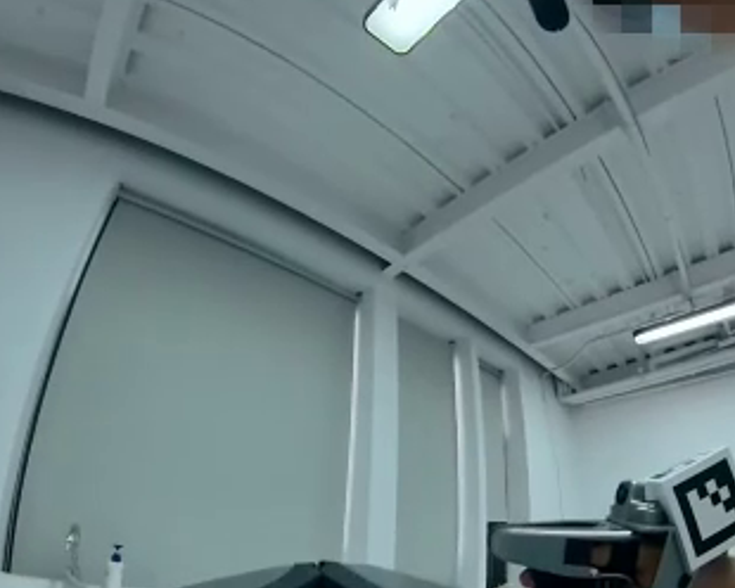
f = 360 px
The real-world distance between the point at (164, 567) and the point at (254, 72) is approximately 214 cm.
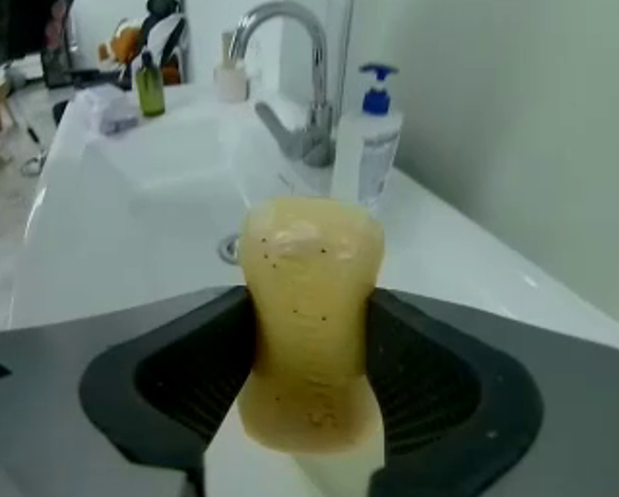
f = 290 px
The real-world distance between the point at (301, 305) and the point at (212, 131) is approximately 66 cm.
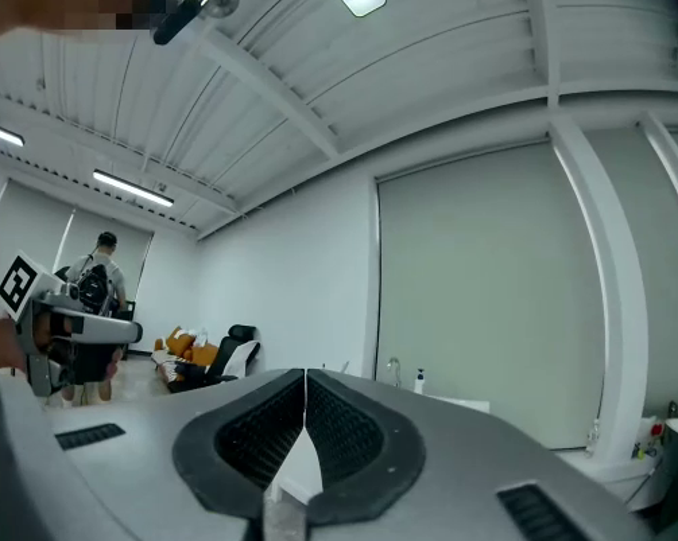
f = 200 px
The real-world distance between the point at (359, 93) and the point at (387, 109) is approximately 27 cm.
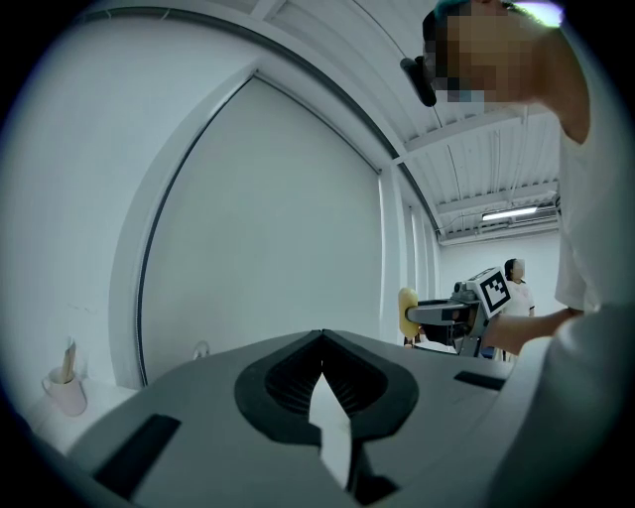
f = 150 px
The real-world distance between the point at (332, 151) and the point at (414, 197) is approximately 157 cm.
